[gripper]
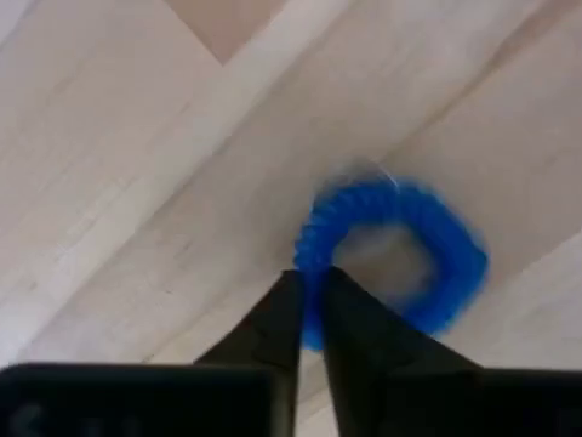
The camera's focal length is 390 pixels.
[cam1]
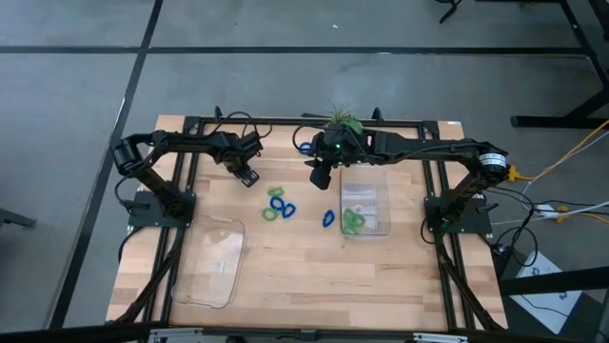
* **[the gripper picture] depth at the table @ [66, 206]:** 0.120m.
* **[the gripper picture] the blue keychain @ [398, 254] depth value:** 0.114m.
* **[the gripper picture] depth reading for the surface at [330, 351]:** 0.087m.
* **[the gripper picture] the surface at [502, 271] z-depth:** 0.114m.
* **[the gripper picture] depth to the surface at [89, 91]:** 0.112m.
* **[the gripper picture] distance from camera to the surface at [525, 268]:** 0.113m.
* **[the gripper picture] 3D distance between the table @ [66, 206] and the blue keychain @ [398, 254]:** 0.102m.
